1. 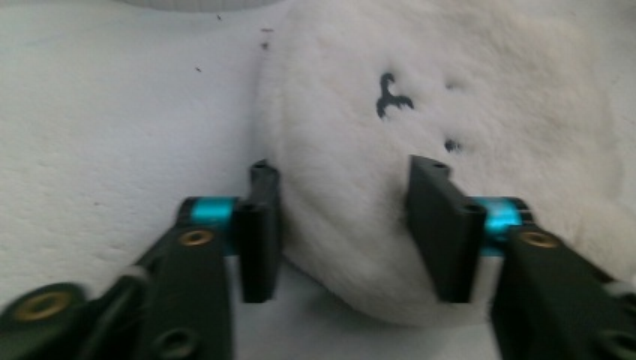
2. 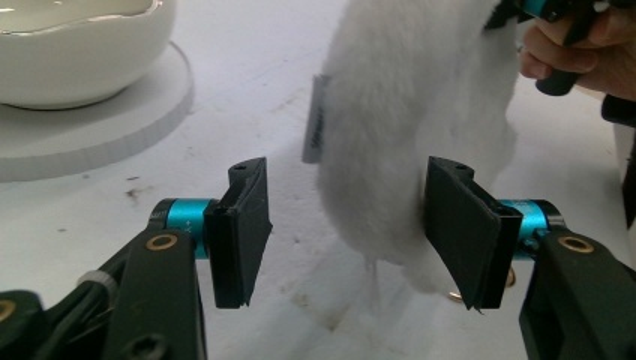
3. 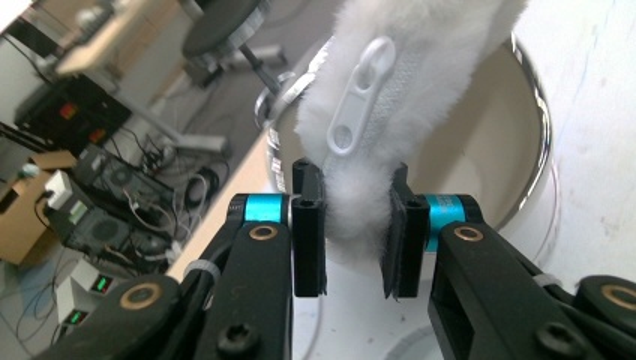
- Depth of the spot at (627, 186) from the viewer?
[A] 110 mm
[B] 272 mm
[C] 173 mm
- C
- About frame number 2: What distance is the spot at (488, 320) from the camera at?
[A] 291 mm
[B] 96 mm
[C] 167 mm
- C
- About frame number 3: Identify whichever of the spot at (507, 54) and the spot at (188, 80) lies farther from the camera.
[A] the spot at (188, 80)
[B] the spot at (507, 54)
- A
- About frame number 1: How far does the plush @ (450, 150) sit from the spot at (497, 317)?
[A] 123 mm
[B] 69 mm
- B
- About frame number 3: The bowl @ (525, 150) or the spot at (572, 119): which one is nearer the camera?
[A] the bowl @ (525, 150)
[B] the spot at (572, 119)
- A
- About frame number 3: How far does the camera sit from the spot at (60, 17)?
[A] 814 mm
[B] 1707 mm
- B
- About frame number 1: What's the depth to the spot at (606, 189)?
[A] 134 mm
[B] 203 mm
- A
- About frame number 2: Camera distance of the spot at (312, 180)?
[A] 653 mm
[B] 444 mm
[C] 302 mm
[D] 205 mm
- D
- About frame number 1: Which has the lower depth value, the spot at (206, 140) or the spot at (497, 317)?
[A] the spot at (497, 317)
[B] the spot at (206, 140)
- A
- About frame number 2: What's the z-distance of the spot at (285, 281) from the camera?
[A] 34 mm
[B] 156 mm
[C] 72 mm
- B
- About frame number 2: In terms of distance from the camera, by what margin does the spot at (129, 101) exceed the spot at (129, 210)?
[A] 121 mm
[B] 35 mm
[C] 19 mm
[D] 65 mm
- B
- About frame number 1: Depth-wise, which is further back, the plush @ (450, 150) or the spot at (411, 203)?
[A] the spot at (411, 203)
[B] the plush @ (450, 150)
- B
